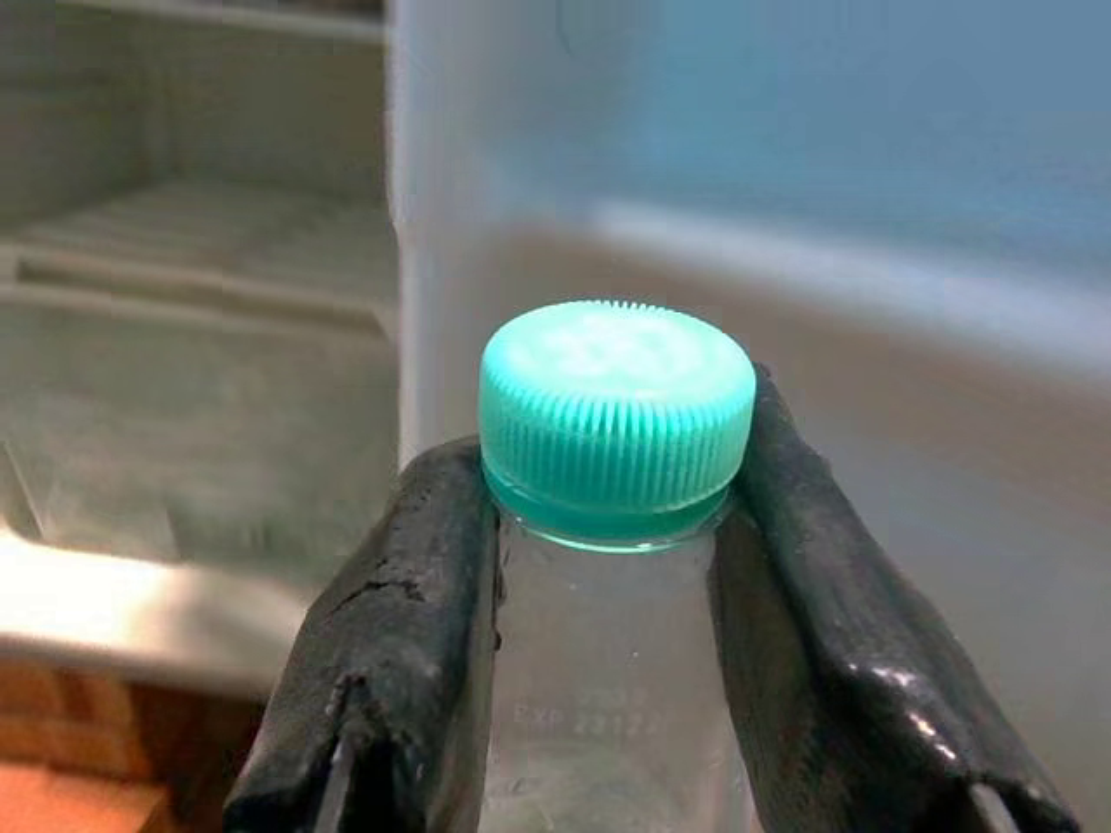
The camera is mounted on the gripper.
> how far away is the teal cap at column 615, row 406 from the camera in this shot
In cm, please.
6.9 centimeters
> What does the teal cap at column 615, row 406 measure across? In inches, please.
1.1 inches
